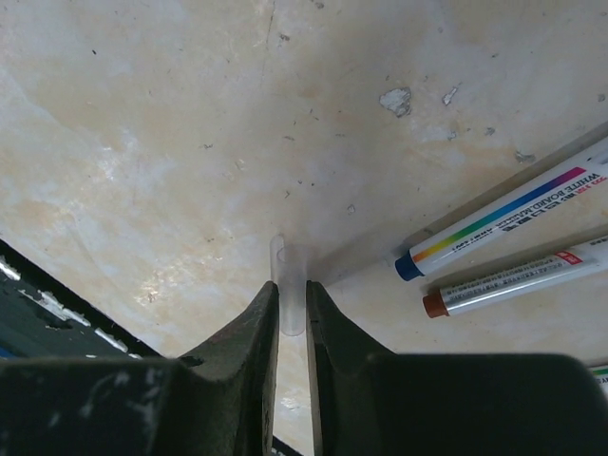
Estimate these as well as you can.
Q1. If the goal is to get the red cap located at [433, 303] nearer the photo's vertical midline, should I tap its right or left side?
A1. Right

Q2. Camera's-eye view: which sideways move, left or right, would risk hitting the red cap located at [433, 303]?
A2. Right

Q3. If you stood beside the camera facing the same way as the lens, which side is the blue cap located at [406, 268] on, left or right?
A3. Right

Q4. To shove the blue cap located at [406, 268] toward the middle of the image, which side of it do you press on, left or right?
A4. Right

